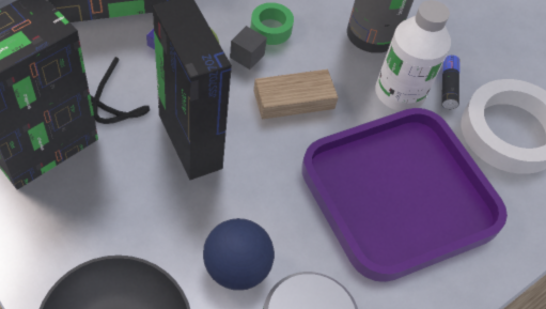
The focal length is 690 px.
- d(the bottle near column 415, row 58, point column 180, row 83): 249 millimeters
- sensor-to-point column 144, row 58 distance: 787 millimeters
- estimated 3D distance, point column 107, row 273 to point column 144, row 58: 276 millimeters
